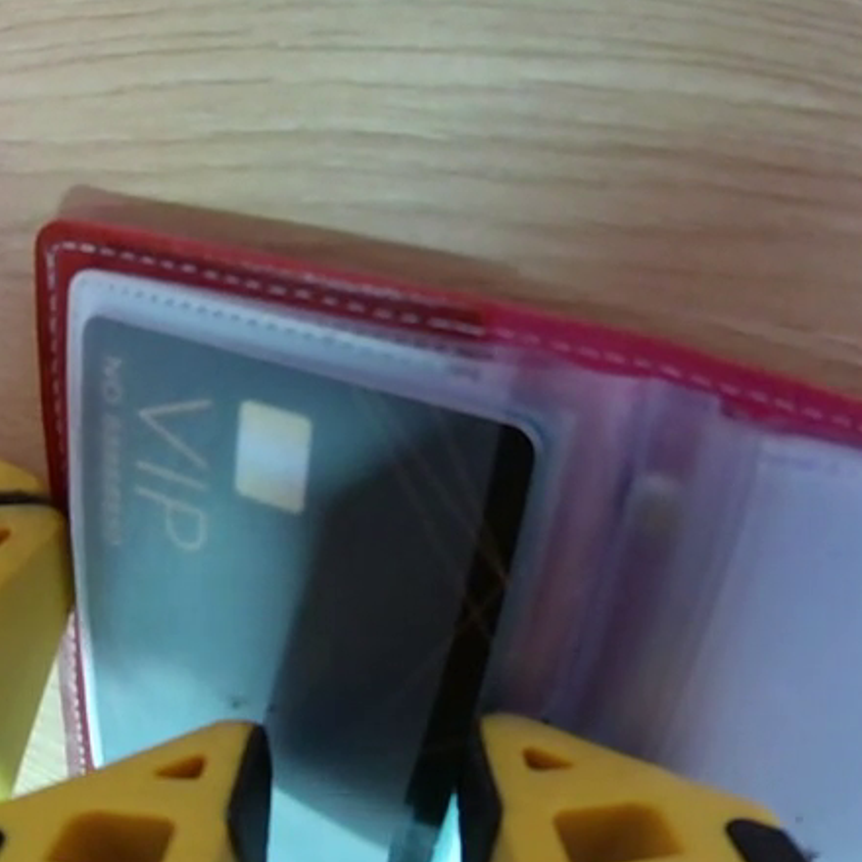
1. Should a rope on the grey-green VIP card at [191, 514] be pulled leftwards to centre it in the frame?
No.
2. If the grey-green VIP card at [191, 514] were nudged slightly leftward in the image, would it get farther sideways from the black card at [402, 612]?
Yes.
